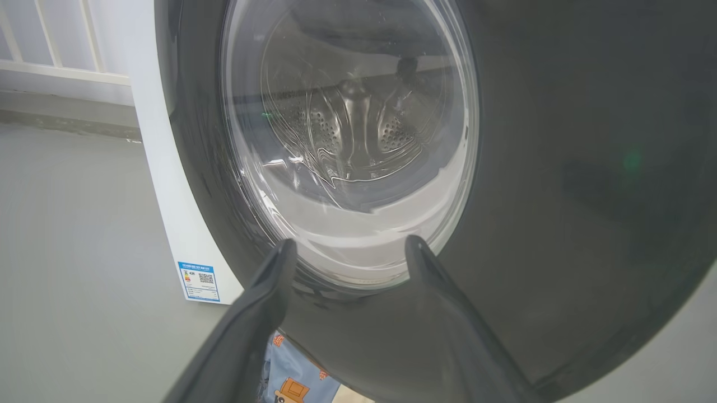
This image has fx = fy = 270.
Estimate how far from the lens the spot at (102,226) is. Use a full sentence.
In this image, the depth of the spot at (102,226) is roughly 28.5 inches.
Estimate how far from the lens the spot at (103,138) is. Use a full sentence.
In this image, the depth of the spot at (103,138) is roughly 44.3 inches.
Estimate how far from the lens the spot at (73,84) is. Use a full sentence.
In this image, the depth of the spot at (73,84) is roughly 45.9 inches.
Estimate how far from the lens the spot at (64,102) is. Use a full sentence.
In this image, the depth of the spot at (64,102) is roughly 46.9 inches.
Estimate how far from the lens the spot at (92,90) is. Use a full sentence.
In this image, the depth of the spot at (92,90) is roughly 46.6 inches.
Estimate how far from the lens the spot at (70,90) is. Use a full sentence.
In this image, the depth of the spot at (70,90) is roughly 46.4 inches.
